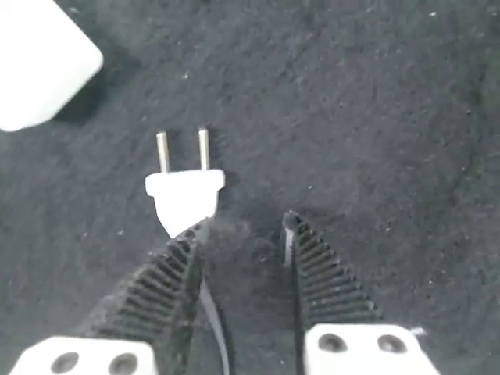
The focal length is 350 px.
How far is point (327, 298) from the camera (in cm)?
9.0
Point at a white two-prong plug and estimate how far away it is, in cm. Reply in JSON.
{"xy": [184, 194], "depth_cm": 12.0}
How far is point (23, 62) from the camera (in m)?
0.089
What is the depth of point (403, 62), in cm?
11.2
